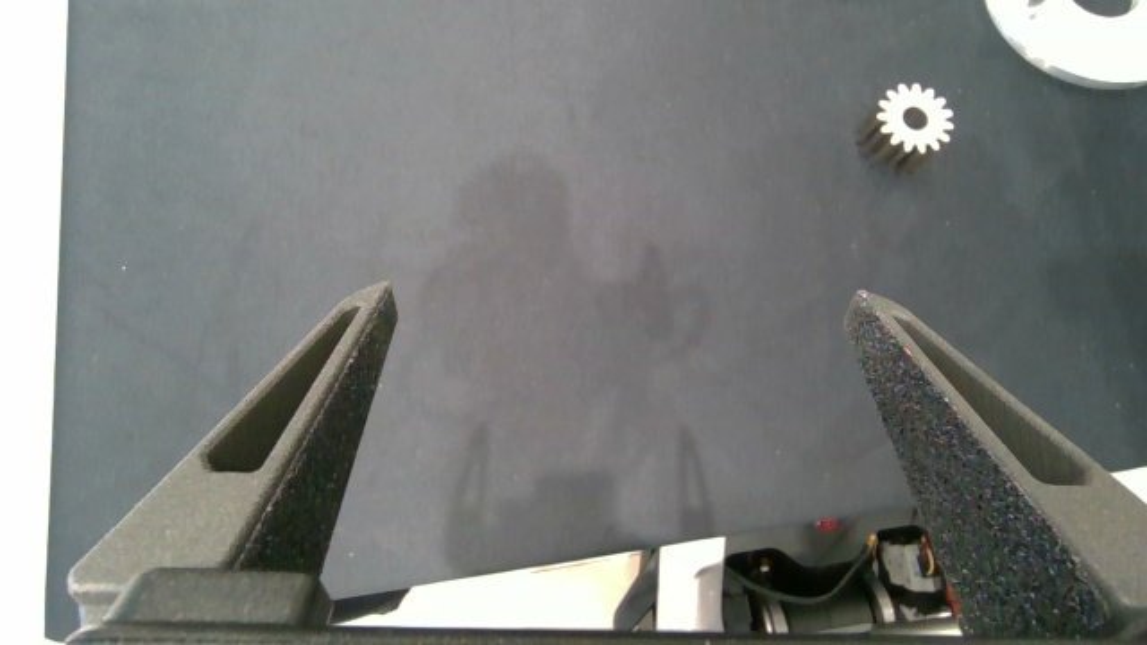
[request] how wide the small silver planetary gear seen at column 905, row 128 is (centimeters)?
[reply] 4.1 centimeters
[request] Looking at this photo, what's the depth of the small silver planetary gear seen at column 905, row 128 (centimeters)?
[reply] 31.9 centimeters
